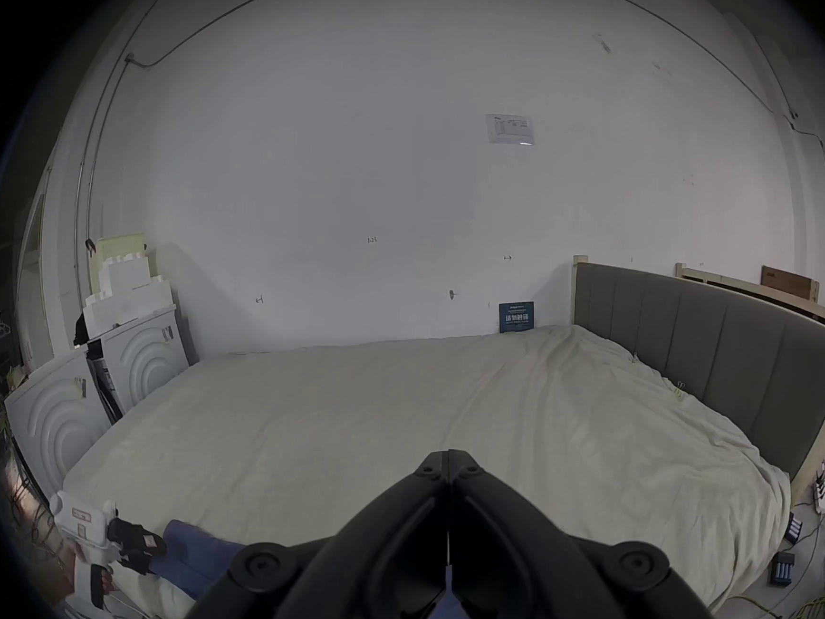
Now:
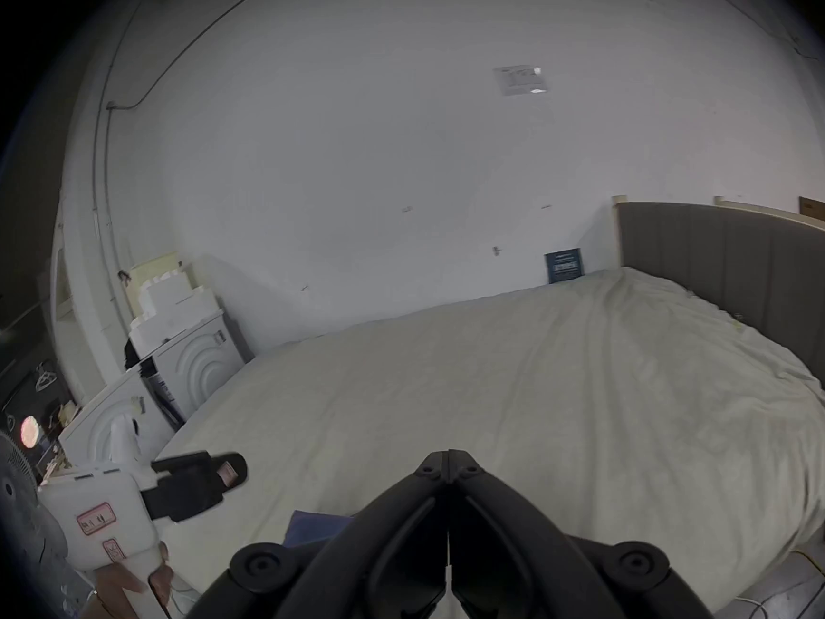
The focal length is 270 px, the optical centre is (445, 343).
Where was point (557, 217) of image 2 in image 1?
[515, 269]
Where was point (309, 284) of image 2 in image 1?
[263, 297]
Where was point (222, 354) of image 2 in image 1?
[168, 352]
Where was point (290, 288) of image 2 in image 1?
[245, 297]
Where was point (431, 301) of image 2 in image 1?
[380, 334]
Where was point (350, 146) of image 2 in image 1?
[330, 166]
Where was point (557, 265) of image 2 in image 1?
[509, 315]
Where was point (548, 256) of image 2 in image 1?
[501, 306]
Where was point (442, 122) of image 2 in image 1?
[422, 159]
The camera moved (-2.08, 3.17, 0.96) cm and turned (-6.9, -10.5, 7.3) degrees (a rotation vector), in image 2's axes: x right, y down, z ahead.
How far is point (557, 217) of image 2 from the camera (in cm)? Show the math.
Same point in image 1: (515, 269)
Lens distortion: too large to triangulate
Depth ~ 107.0 cm
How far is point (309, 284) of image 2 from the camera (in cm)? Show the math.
Same point in image 1: (263, 297)
Lens distortion: too large to triangulate
Depth ~ 127.5 cm
